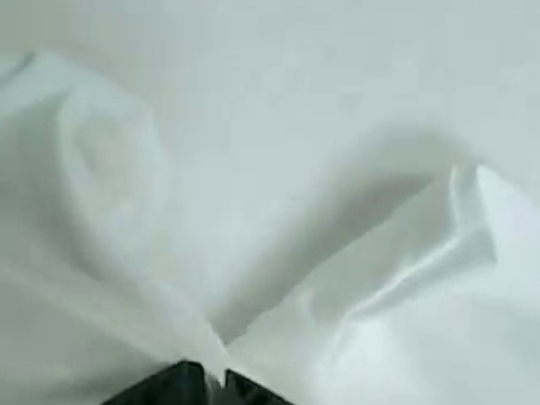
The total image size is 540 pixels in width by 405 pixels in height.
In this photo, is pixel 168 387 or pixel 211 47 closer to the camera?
pixel 168 387

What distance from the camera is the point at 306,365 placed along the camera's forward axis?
158mm

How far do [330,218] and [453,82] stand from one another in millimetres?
44

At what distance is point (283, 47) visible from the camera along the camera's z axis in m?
0.179

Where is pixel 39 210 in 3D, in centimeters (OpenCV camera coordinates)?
(-4.4, 0.1, 14.2)

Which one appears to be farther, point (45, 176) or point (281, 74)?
point (281, 74)

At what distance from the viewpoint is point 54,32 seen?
17.3 cm

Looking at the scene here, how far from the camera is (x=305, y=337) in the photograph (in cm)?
15.8

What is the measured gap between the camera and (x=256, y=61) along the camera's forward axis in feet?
0.586

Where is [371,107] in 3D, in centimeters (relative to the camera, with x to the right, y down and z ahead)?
(2.4, -2.2, 18.2)

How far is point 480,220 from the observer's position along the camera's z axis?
164 millimetres

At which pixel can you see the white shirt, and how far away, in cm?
(15,265), 14.2 cm

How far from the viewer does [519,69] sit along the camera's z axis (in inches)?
7.34

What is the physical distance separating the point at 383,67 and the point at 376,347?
0.215 ft

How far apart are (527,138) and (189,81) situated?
8.2cm

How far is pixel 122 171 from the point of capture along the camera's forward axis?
156 millimetres

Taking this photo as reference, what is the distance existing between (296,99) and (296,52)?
0.035ft
